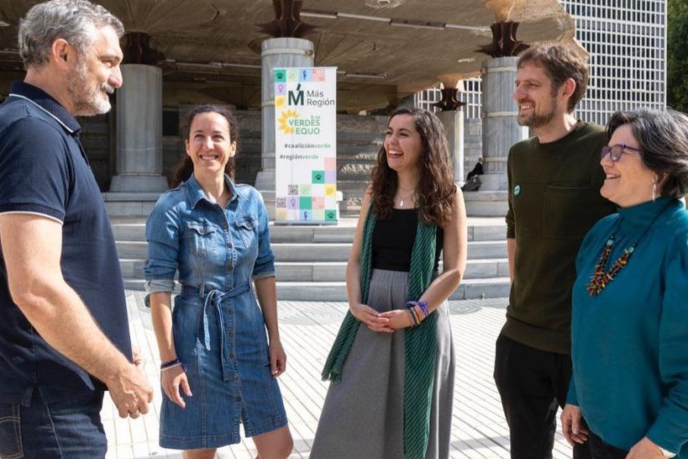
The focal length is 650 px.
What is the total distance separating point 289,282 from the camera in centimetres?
816

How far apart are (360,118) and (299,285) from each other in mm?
12868

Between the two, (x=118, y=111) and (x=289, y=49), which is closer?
(x=289, y=49)

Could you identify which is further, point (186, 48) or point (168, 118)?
point (168, 118)

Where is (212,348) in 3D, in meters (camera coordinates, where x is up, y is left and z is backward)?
(-0.43, 0.48, -2.40)

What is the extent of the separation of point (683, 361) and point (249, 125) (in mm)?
17591

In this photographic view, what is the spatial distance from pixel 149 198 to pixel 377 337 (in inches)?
416

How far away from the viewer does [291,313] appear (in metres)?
7.20

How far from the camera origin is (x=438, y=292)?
8.35 ft

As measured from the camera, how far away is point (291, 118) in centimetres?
885

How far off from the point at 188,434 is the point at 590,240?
152cm

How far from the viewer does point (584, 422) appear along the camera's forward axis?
1.99 metres

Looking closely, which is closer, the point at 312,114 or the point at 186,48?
the point at 312,114

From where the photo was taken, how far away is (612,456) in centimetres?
180

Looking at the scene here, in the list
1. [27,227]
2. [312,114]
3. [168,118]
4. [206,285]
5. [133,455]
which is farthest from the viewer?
[168,118]

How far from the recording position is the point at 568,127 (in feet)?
8.06

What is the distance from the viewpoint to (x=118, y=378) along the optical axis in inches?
65.4

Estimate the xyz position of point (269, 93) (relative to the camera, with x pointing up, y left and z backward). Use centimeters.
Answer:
(229, 126, -1093)

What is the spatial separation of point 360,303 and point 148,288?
2.72 feet

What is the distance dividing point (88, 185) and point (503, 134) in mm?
12344

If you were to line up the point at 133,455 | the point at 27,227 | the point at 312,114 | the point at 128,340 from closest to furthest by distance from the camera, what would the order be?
the point at 27,227, the point at 128,340, the point at 133,455, the point at 312,114

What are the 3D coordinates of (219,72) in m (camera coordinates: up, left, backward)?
(4.83, 3.83, -19.99)

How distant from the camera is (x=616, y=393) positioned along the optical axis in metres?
1.73
